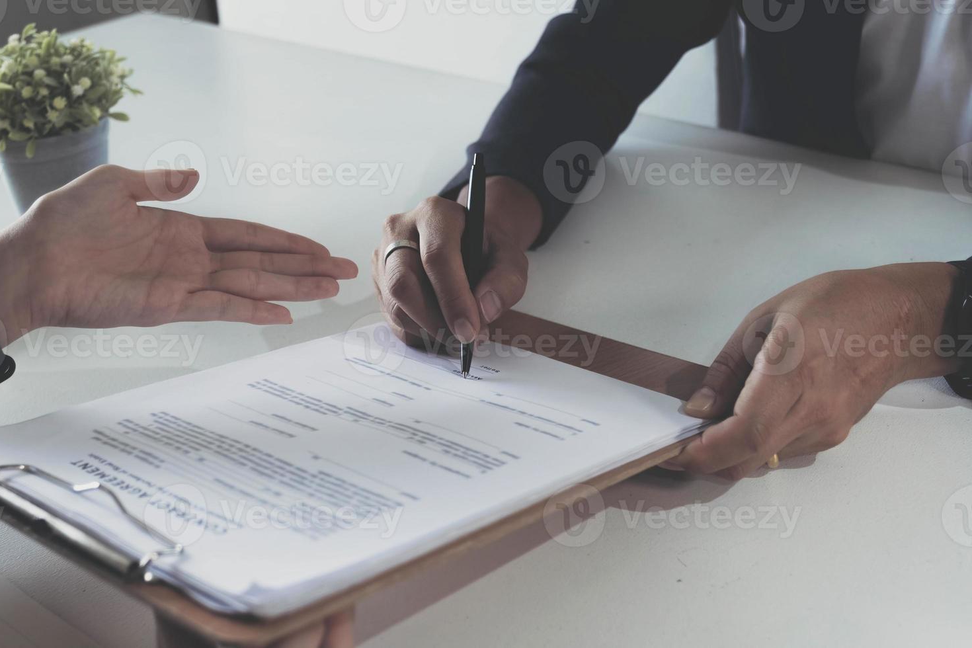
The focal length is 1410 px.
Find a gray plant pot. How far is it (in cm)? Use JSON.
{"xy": [52, 162], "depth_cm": 93.8}
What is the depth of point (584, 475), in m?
0.607
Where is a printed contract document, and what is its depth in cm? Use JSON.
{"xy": [325, 457], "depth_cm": 62.2}
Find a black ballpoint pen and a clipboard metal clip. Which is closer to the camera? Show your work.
Black ballpoint pen: at (472, 246), depth ≈ 74.9 cm
Clipboard metal clip: at (71, 526), depth ≈ 56.9 cm
Depths: 56.9 < 74.9
Answer: clipboard metal clip
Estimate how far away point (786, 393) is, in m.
0.650
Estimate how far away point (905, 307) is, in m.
0.712
